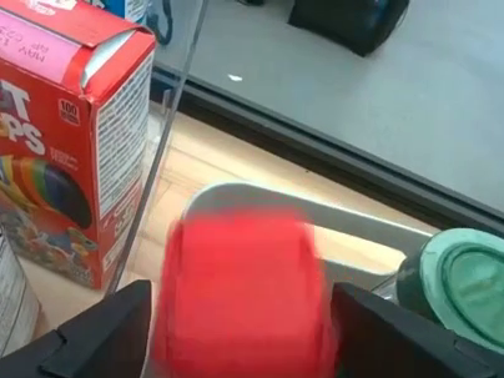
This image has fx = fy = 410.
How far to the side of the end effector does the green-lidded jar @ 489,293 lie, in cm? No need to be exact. Right: 7 centimetres.
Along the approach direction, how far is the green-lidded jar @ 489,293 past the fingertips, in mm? 6 millimetres.
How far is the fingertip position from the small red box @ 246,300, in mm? 6 millimetres.
